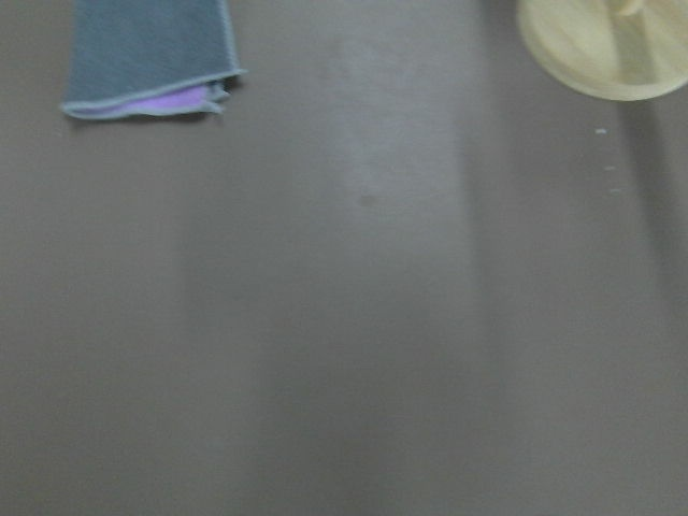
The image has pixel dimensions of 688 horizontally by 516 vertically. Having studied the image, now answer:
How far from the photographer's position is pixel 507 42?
15.28 inches

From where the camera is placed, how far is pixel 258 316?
339 mm

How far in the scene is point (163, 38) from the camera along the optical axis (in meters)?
0.392

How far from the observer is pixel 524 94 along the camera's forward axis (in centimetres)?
37.5

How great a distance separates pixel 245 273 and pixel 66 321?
129 millimetres

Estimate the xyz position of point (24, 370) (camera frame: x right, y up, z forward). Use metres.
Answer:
(-0.218, -0.078, 0.336)

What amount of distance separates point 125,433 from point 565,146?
36.4 centimetres

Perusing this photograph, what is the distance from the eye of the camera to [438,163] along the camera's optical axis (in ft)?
1.190

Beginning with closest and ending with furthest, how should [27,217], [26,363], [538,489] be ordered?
[538,489] → [26,363] → [27,217]

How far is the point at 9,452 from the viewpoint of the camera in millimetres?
322

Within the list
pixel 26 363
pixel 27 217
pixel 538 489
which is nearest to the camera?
pixel 538 489

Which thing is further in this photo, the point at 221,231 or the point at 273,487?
the point at 221,231

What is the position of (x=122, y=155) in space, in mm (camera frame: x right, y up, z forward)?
(-169, 77, 377)

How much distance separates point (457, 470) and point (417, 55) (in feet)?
0.991

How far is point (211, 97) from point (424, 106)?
0.531 feet

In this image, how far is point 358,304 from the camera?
33.7cm

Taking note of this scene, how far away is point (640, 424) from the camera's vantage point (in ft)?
1.013

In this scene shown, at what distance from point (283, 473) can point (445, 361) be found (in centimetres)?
12.5

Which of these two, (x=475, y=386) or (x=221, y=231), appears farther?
(x=221, y=231)

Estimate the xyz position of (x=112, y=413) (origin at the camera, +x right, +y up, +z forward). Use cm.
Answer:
(-15.2, -10.3, 32.6)

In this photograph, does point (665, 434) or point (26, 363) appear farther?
point (26, 363)

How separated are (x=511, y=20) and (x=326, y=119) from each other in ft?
0.556

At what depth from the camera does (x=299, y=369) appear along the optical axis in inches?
12.90
